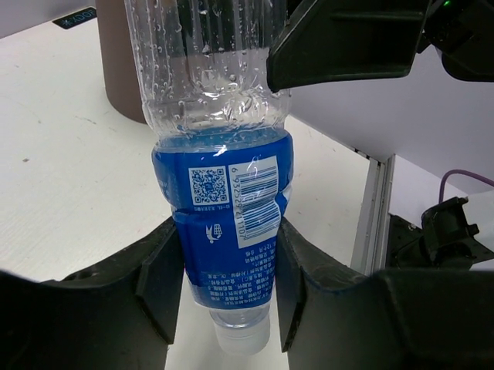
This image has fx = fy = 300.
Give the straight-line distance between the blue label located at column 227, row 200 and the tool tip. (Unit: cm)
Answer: Approx. 4.1 cm
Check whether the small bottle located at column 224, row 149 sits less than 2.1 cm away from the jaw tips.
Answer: No
